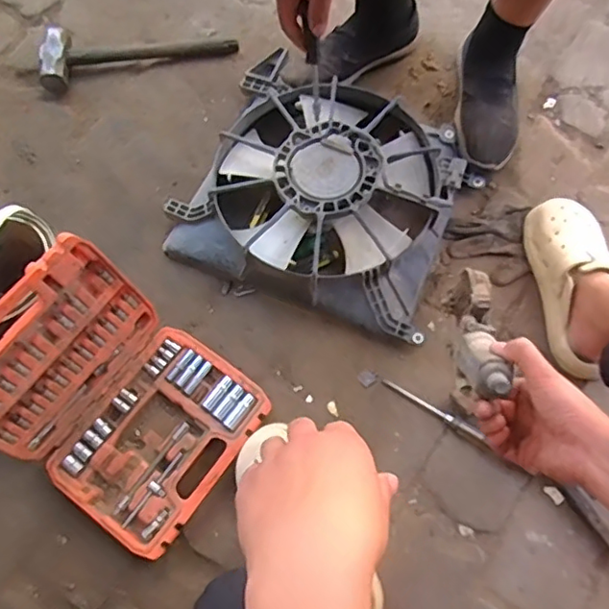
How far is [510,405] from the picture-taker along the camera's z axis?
51.3 centimetres

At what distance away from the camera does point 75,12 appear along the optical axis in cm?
107.4

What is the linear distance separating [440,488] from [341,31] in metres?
0.688

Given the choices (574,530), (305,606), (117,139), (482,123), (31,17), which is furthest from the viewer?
(31,17)

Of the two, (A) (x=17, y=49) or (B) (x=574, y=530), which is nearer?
(B) (x=574, y=530)

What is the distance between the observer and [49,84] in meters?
0.983

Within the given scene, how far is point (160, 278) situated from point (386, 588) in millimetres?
511

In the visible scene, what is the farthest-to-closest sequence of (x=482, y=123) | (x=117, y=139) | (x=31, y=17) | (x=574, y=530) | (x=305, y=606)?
(x=31, y=17) → (x=117, y=139) → (x=482, y=123) → (x=574, y=530) → (x=305, y=606)

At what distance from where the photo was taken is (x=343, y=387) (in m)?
0.799

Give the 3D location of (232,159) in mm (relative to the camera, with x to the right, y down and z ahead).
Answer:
(-107, -216, 870)

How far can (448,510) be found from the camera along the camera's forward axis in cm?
73.7

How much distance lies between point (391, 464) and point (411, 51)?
69.8cm

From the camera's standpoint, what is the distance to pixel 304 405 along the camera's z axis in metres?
0.794

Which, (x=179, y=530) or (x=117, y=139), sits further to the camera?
(x=117, y=139)

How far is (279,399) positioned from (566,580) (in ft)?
1.360

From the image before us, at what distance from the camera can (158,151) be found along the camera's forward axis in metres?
0.950

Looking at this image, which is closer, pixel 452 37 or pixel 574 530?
pixel 574 530

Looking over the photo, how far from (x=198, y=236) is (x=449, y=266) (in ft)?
1.208

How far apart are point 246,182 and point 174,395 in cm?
31.2

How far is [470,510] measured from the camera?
0.736 metres

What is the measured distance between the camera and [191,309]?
2.735 ft

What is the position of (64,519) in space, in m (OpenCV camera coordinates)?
(-0.304, 0.272, 0.740)

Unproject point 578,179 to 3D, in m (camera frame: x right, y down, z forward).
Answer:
(0.425, -0.194, 0.904)
